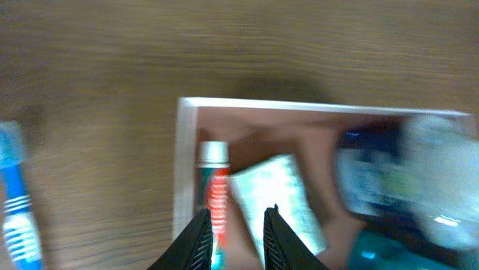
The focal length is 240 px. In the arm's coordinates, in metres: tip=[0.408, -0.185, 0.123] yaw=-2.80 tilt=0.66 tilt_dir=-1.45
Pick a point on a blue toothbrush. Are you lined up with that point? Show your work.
Blue toothbrush: pixel (20, 232)
Going straight down, the gripper lands at: (217, 201)
Offset right in the picture ≈ -0.145 m
Offset up in the picture ≈ -0.023 m
Picture right, in the arm's axes = (cos(yaw), sin(yaw)) = (cos(-2.80), sin(-2.80)) = (-0.942, -0.335)
Picture up, in the arm's axes = (-sin(yaw), cos(yaw)) = (0.335, -0.942)
Move = offset right · picture right + offset up · picture up = -0.145 · (-0.942, -0.335) + (-0.023) · (0.335, -0.942) = (0.129, 0.070) m
Target = tip + move = (0.408, -0.185) + (0.129, 0.070) = (0.537, -0.115) m
Distance to move = √(0.129² + 0.070²) = 0.147 m
Lined up (within 0.02 m)? 0.147 ≥ 0.02, so no
